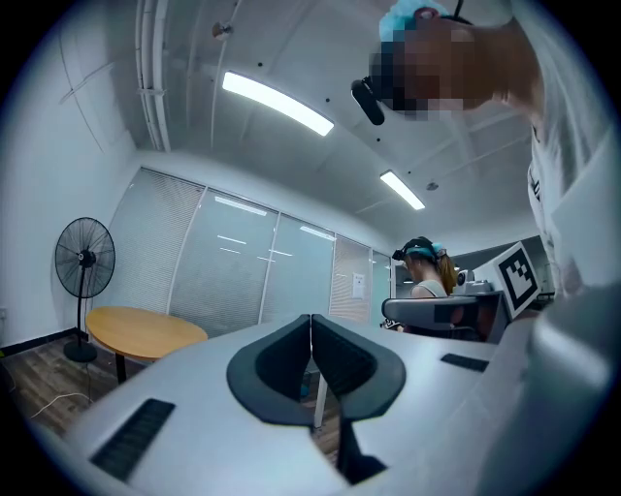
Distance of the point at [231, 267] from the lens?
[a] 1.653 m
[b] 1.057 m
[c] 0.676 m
a

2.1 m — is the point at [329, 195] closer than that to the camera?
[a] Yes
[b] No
b

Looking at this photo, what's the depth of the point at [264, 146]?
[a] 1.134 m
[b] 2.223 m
b

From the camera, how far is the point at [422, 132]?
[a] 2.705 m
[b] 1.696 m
b

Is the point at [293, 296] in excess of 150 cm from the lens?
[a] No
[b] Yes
b

